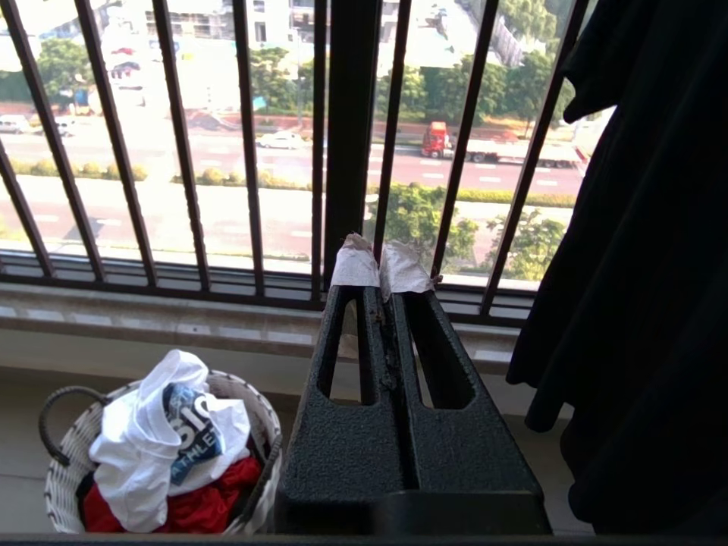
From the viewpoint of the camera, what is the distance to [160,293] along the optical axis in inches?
43.90

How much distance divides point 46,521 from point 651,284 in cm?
120.7

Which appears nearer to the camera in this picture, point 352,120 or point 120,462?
point 120,462

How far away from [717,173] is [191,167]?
814 mm

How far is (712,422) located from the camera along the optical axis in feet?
1.241

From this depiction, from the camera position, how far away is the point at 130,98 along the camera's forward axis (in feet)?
2.842

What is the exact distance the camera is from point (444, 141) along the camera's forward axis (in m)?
0.896

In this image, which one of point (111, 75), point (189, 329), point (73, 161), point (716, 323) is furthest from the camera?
point (189, 329)

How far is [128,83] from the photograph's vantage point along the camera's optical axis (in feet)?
2.778

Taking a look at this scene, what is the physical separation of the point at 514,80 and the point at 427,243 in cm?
36.0

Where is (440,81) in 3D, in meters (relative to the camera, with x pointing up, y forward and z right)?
(0.316, 0.828, 0.125)

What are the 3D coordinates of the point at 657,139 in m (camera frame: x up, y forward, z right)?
(0.114, 0.435, 0.249)

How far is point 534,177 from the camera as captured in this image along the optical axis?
0.934 meters

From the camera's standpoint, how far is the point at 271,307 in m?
1.154

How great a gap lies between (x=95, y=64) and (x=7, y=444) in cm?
91.7

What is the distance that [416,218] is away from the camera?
1.017 metres

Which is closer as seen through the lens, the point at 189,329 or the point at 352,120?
the point at 352,120

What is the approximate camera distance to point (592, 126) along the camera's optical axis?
871 millimetres

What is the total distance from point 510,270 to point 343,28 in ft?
1.970

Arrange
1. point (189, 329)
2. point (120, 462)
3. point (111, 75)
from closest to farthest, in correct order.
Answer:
point (120, 462)
point (111, 75)
point (189, 329)

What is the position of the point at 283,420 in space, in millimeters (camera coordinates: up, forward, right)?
(-370, 1238, -204)

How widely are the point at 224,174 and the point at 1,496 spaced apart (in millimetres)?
868
